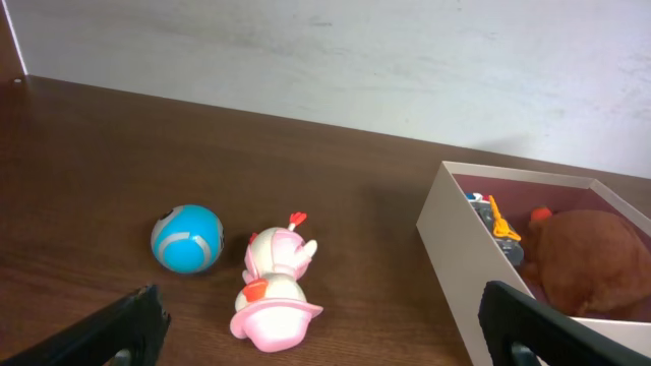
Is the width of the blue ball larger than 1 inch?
Yep

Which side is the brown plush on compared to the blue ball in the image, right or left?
Right

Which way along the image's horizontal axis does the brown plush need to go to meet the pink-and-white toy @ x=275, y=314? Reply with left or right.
Left

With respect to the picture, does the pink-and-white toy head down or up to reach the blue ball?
Up

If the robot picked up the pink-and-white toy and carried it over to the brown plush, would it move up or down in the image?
Up

